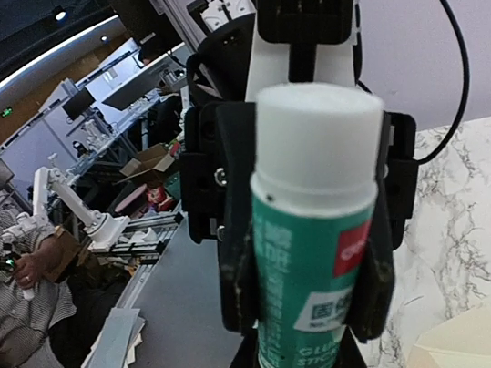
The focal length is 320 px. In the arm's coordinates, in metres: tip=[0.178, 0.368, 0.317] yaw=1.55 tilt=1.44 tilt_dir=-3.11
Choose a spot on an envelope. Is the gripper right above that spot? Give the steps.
Envelope: at (474, 359)
Going straight down, the gripper lands: below the picture
Offset right in the picture ≈ 0.102 m
Offset up in the picture ≈ 0.065 m
Picture right, in the arm's axes = (cos(yaw), sin(yaw)) = (cos(1.55), sin(1.55)) = (0.021, 1.000)
Picture up, in the arm's axes = (-sin(yaw), cos(yaw)) = (-1.000, 0.021)
Move = offset right * picture right + offset up * picture up = 0.102 * (0.021, 1.000) + 0.065 * (-1.000, 0.021) = (-0.063, 0.103) m
Target = tip + move = (0.178, 0.368) + (-0.063, 0.103) = (0.115, 0.471) m
Length of the move = sqrt((-0.063)^2 + 0.103^2) = 0.121 m
Lined up (within 0.02 m)? 0.121 >= 0.02, so no
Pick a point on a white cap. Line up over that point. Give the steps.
White cap: at (318, 129)
Going straight down, the gripper lands: below the picture
Offset right in the picture ≈ 0.036 m
Offset up in the picture ≈ -0.010 m, ignoring height (the point only appears above the landing spot because of the viewpoint)
Picture right, in the arm's axes = (cos(yaw), sin(yaw)) = (cos(1.55), sin(1.55)) = (0.021, 1.000)
Picture up, in the arm's axes = (-sin(yaw), cos(yaw)) = (-1.000, 0.021)
Move = offset right * picture right + offset up * picture up = 0.036 * (0.021, 1.000) + (-0.010) * (-1.000, 0.021) = (0.011, 0.036) m
Target = tip + move = (0.178, 0.368) + (0.011, 0.036) = (0.189, 0.404) m
Length of the move = sqrt(0.011^2 + 0.036^2) = 0.038 m
Lined up before the move (within 0.02 m)? 0.038 >= 0.02, so no
